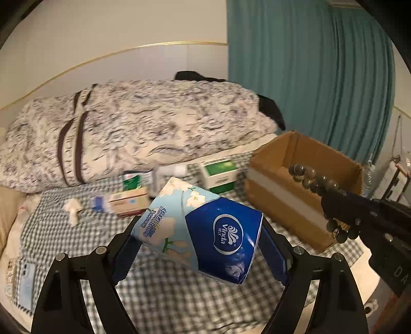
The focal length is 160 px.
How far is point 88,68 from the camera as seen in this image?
0.660 meters

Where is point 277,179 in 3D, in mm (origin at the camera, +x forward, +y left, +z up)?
(299, -156, -10)

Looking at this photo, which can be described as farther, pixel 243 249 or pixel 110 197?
pixel 110 197

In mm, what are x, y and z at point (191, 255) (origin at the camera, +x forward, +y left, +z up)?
(80, 5, -45)

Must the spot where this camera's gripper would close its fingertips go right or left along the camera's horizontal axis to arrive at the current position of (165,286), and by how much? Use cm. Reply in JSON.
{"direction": "left", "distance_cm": 6.8}

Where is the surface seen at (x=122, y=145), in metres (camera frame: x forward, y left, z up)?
(0.500, 0.277, 0.106)

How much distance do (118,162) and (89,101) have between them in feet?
1.502

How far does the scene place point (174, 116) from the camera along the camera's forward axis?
57.9 cm

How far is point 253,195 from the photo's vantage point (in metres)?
0.382

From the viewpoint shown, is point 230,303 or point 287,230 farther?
point 287,230

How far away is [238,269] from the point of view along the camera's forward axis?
0.074 meters

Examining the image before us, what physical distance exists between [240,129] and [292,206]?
0.445m

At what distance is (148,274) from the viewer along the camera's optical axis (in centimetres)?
26.3

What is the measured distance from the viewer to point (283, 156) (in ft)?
1.665

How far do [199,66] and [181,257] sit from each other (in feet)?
4.374

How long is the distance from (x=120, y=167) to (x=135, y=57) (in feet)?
2.864

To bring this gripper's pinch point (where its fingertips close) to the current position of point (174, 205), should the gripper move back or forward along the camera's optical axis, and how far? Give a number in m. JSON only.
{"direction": "back", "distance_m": 0.030}

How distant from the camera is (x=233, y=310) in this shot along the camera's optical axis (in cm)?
20.0

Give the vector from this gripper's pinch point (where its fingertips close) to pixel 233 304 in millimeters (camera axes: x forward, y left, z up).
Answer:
(80, -57, -197)

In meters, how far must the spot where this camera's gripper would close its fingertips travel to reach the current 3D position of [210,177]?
0.278

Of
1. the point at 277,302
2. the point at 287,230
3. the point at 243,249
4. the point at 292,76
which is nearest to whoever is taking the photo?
the point at 243,249

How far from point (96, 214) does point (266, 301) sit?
0.481 metres

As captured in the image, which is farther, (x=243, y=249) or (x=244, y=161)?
(x=244, y=161)

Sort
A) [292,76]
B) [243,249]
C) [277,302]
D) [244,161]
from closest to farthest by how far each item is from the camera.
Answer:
[243,249], [277,302], [244,161], [292,76]

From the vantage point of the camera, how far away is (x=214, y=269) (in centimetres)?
7.5

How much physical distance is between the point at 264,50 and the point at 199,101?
101.6 cm

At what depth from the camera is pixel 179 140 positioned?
0.562 metres
